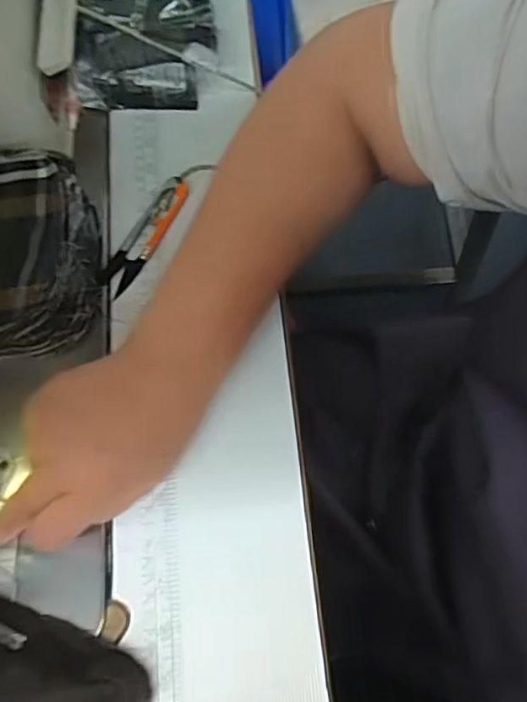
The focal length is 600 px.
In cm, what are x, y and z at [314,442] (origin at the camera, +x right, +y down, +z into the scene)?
(4.9, 8.5, 54.6)

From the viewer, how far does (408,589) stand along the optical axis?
454 millimetres

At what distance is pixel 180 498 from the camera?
34.9 centimetres

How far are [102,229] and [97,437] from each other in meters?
0.177

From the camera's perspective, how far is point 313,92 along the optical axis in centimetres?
35.2

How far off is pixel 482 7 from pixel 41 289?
0.934 ft

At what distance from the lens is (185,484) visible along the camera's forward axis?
0.352 m

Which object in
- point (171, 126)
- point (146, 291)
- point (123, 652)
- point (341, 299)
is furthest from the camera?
point (341, 299)

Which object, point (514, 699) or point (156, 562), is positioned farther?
point (156, 562)

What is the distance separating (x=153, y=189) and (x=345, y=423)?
0.847 feet

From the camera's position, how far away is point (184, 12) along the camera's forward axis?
43.6cm

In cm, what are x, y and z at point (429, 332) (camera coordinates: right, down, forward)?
(15.7, -1.7, 55.0)

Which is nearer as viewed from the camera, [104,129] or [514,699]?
[514,699]

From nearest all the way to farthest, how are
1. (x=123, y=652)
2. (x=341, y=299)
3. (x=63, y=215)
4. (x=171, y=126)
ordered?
1. (x=123, y=652)
2. (x=63, y=215)
3. (x=171, y=126)
4. (x=341, y=299)

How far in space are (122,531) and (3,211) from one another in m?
0.212

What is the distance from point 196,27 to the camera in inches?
17.18

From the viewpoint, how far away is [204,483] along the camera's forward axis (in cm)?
35.2

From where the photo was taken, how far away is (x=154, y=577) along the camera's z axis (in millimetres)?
357

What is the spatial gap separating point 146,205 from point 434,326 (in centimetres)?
27.7

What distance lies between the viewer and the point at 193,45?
44.1cm

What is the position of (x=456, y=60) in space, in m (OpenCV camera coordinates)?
(0.100, -0.149, 0.305)

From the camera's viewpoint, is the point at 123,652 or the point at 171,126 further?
the point at 171,126

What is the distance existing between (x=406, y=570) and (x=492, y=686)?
5.57 inches
